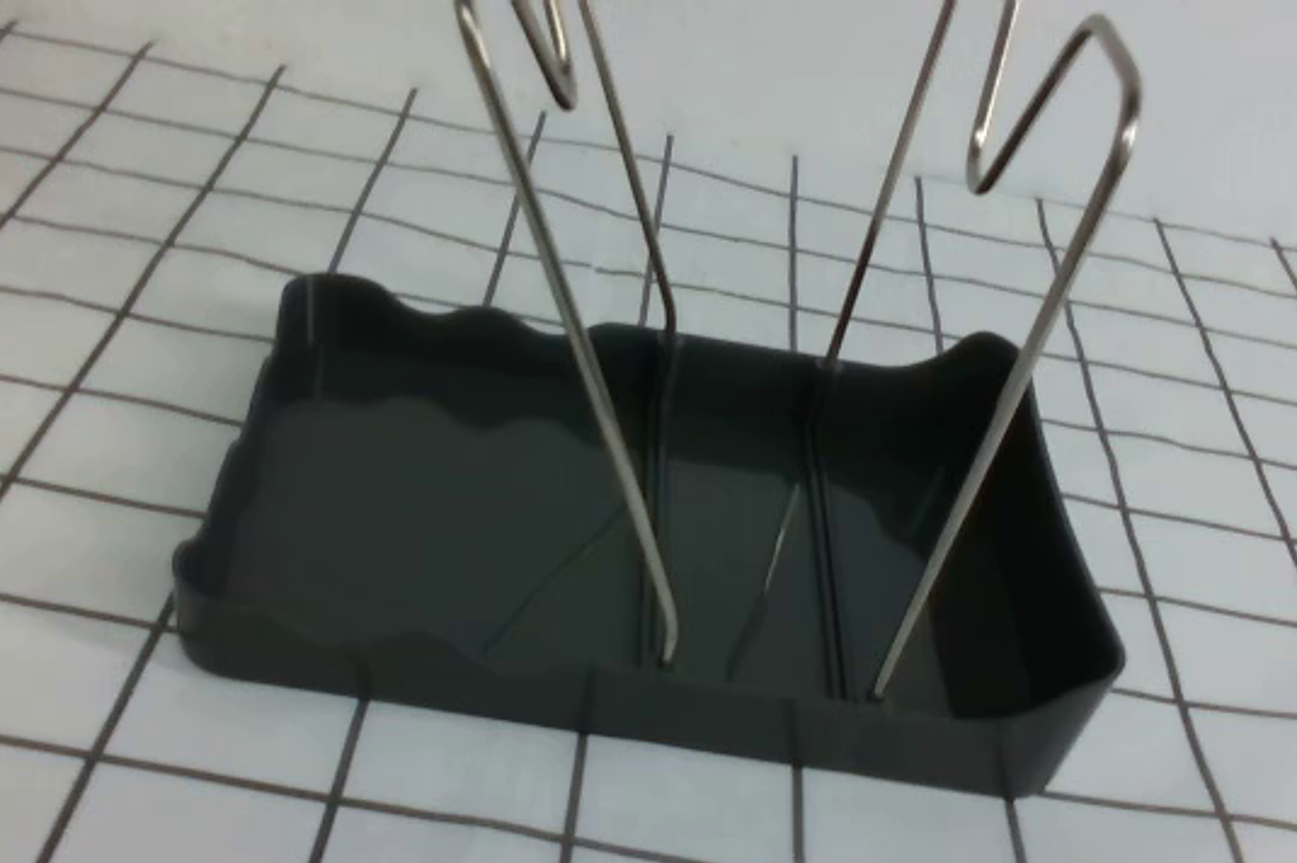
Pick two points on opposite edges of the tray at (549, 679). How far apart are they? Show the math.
Actual size ≈ 22.1 cm
Opposite edges: (231, 448), (1091, 580)
Apparent size = √((1091 - 231)² + (580 - 448)²) = 870 px
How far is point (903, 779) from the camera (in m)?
0.347
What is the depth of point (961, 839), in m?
0.341
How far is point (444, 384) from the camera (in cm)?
42.8
